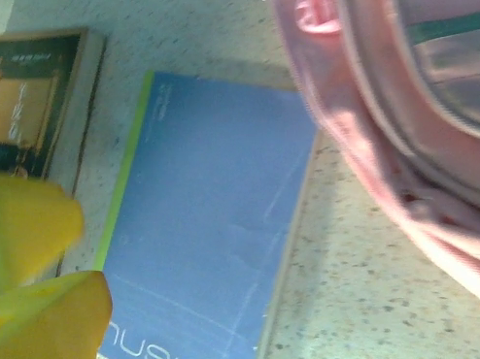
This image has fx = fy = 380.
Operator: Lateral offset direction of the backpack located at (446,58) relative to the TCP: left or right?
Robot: right
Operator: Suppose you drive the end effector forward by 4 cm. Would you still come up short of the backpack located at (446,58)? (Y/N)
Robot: Y
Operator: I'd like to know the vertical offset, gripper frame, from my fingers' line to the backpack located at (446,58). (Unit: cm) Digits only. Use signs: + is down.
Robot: -3.9
